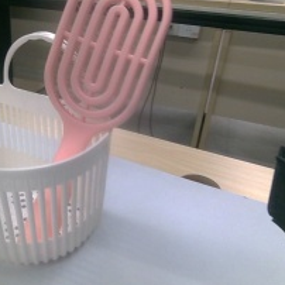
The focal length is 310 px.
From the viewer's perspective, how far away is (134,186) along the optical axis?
325mm

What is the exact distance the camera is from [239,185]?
38.4 centimetres

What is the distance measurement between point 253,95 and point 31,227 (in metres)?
1.319

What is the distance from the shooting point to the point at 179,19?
96.8 cm

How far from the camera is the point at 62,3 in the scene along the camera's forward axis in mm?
1074

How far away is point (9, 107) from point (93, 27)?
0.130m

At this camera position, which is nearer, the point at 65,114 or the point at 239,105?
the point at 65,114

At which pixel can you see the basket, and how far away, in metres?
(3,199), 0.183 metres

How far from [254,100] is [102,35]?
4.226 feet

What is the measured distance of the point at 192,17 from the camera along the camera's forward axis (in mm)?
965

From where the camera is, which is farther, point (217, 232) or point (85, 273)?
point (217, 232)

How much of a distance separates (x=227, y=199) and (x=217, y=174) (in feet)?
0.255

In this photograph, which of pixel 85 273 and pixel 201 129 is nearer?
pixel 85 273

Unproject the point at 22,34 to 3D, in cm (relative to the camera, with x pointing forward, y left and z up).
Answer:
(151.5, 63.0, 56.8)

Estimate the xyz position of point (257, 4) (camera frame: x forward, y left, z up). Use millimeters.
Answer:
(1166, -405, 494)

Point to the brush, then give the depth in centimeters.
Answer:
[110, 58], 20.8 centimeters

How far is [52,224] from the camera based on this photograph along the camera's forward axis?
0.210m

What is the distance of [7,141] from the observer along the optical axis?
0.998 ft

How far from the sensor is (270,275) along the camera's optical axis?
253mm
